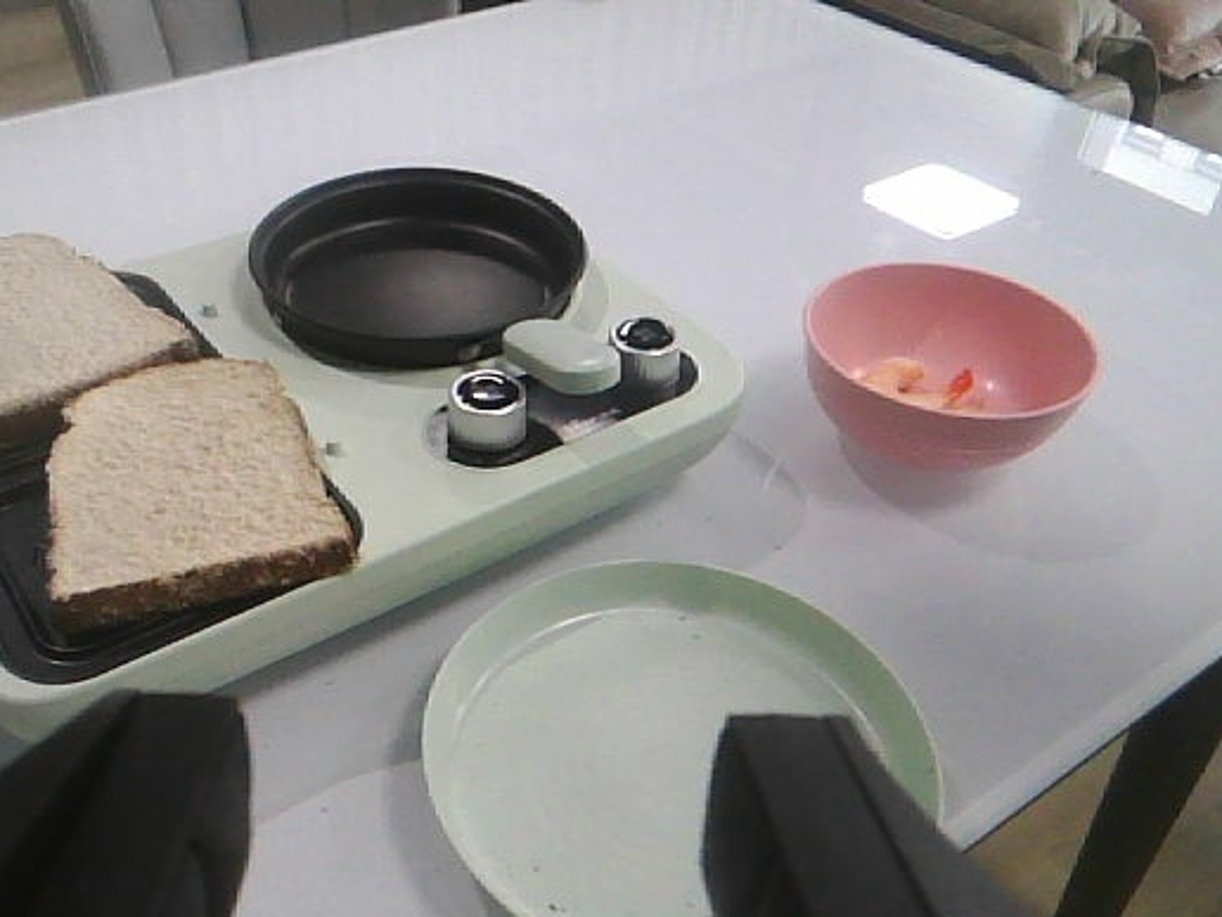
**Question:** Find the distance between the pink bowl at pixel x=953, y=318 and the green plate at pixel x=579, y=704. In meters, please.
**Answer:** ~0.313 m

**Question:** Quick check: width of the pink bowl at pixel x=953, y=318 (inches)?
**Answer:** ~5.3 in

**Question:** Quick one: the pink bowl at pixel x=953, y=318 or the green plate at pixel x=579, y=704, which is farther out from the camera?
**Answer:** the pink bowl

